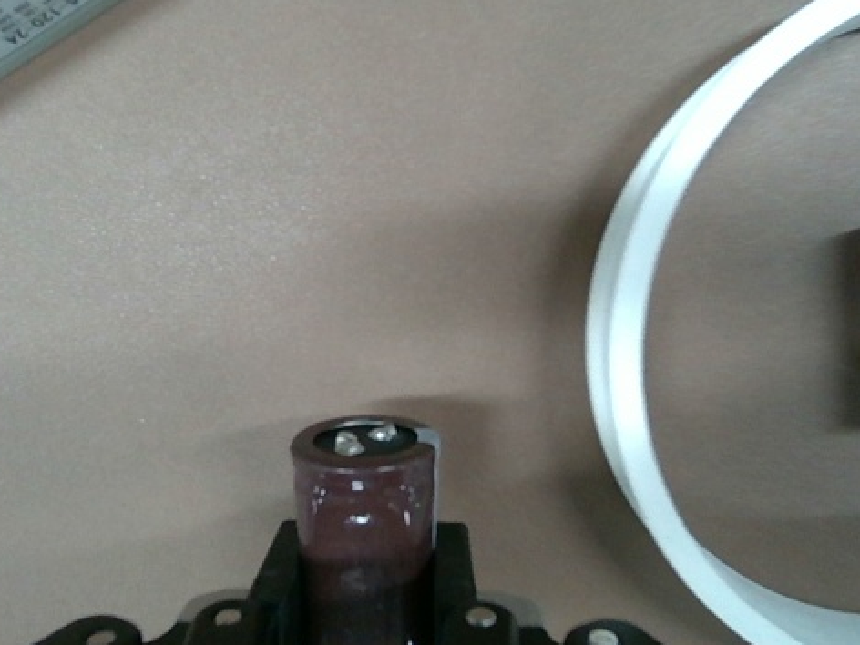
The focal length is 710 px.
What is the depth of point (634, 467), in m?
0.152
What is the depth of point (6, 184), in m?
0.176
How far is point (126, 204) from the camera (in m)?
0.175
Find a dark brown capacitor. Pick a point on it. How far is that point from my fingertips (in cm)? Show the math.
Where the fingertips would meet: pixel (371, 588), depth ≈ 16.4 cm
Dark brown capacitor: pixel (367, 498), depth ≈ 12.9 cm
Ahead = object depth - fingertip depth = 12.9 - 16.4 = -3.5 cm
Right of the fingertips ≈ 0.1 cm
Down from the fingertips ≈ -3.0 cm
Straight-line distance = √(ahead² + right² + down²) = √((-3.5)² + 0.1² + (-3.0)²) = 4.6 cm
